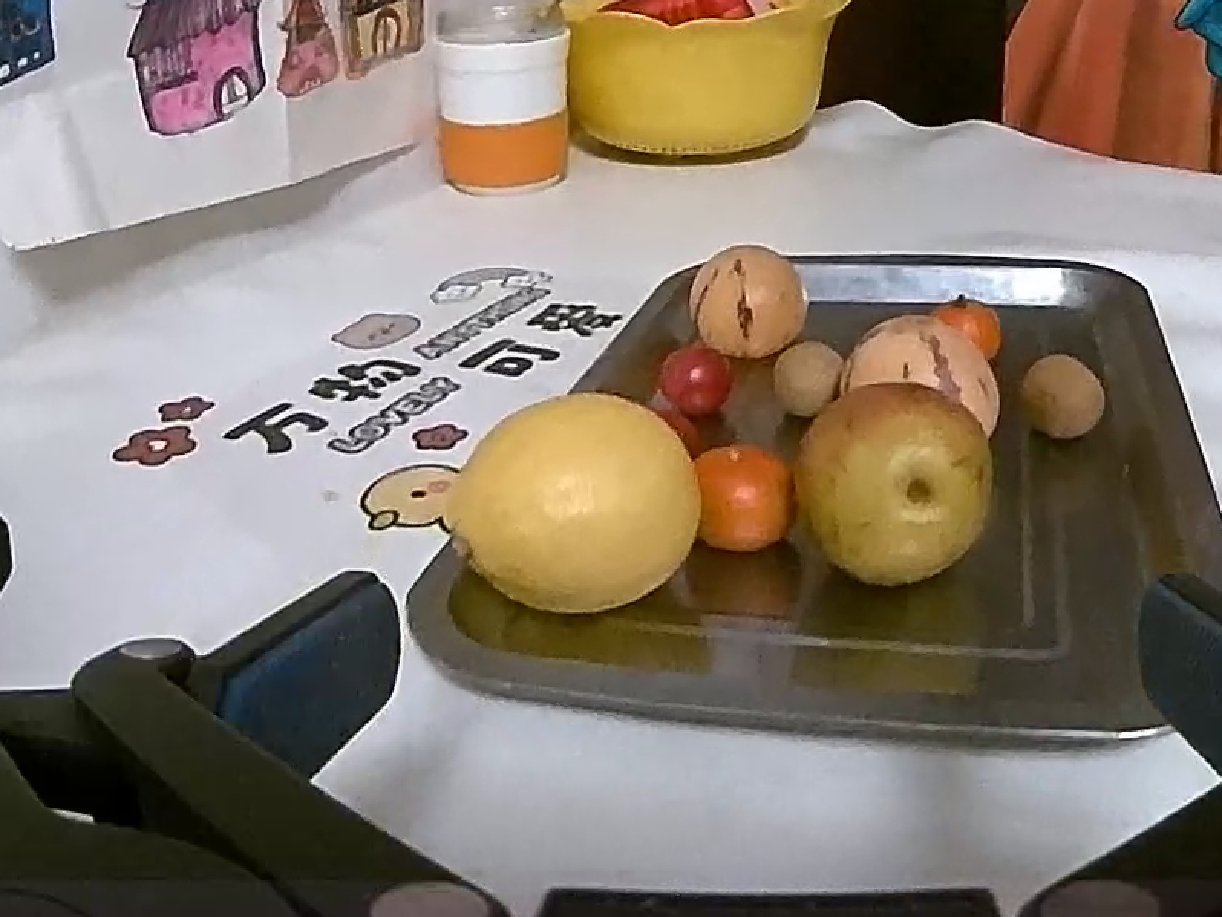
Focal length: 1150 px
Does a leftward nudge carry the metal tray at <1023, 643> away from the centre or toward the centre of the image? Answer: Toward the centre.
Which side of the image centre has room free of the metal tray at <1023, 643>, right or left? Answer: Left.
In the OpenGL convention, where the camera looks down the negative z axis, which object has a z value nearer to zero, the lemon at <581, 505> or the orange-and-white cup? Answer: The lemon.
